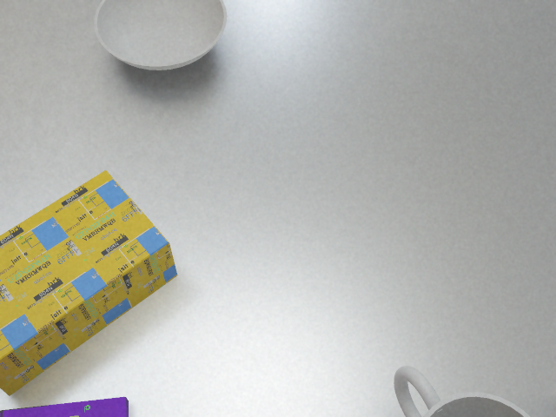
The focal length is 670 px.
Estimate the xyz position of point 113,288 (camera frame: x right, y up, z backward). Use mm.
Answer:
(-122, -59, -498)

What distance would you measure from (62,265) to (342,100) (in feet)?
1.024

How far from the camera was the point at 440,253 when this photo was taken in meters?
0.572

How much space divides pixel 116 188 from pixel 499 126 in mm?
363

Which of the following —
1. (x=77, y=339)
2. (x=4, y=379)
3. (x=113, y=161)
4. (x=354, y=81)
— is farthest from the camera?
(x=354, y=81)

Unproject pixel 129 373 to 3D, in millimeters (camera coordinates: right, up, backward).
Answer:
(-113, -126, -513)

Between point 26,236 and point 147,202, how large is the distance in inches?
4.59

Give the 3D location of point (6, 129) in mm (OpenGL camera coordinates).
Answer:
(-255, 74, -633)

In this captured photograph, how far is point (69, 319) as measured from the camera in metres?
0.484

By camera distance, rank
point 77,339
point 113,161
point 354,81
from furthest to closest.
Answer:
point 354,81 → point 113,161 → point 77,339

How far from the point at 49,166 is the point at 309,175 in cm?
23.7

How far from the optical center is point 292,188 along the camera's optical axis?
60.4 cm

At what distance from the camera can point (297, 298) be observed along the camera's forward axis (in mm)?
548

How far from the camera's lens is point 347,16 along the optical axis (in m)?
0.720

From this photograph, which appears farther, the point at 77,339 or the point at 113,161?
the point at 113,161

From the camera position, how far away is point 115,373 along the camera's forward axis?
0.514m

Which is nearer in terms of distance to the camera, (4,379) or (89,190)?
(4,379)

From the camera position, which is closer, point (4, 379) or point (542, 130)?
point (4, 379)

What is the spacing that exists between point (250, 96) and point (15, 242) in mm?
266

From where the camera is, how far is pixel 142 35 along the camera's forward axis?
0.695m

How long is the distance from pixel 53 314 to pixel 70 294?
0.018 meters

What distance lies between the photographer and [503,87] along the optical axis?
2.201 feet

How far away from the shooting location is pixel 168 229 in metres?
0.580
